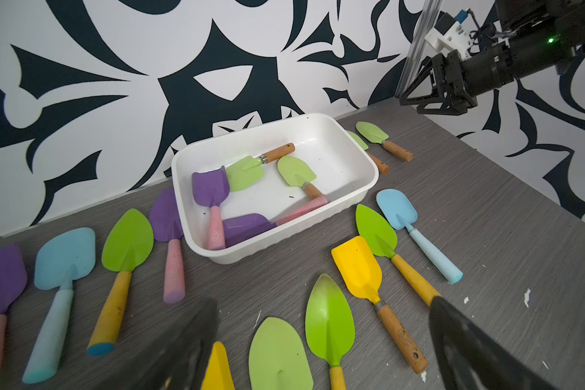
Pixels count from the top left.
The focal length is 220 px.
Is the white storage box @ column 343, row 167 to the left or right of the gripper in the image?
right
Gripper needs to line up with the wooden handle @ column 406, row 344. Right or left?
right
Is advancing the gripper 4.6 cm too little to take its fingertips up to the wooden handle?
yep
